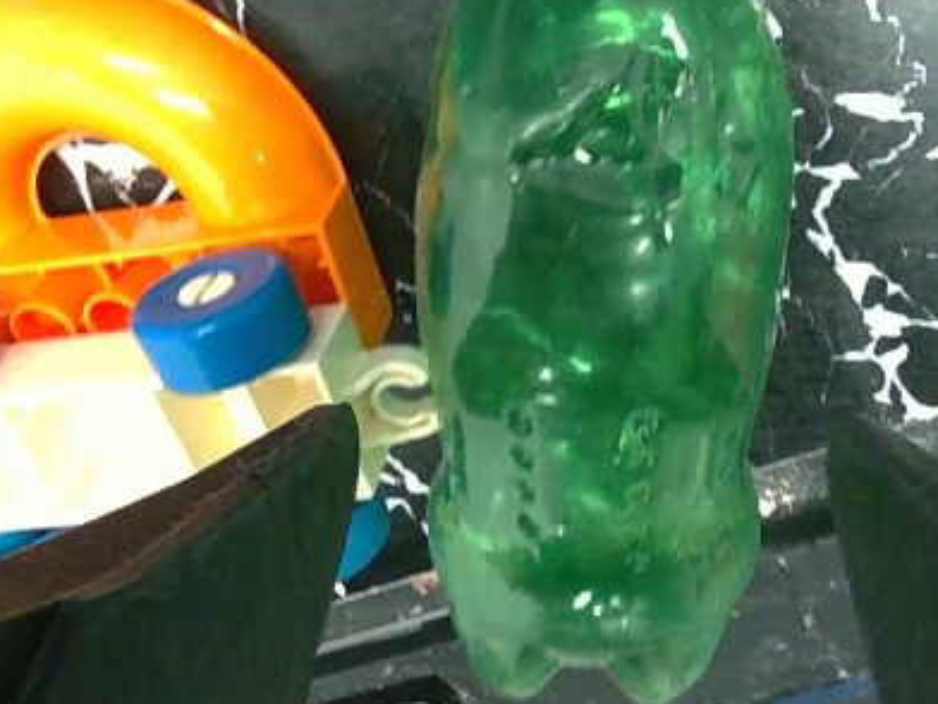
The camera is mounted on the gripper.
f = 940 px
<question>Starting from the centre of the picture, which direction leads away from the bottle at 611,156, right or left?
Options: right | left</question>
<answer>left</answer>
<question>To back away from the wheeled orange-arch toy, should the gripper move toward the left or right side of the image?
Options: left | right</question>
<answer>right</answer>
<question>Reading across the image the way English is read, which one comes earlier, the bottle at 611,156 or the wheeled orange-arch toy?
Options: the wheeled orange-arch toy | the bottle</question>
<answer>the wheeled orange-arch toy</answer>
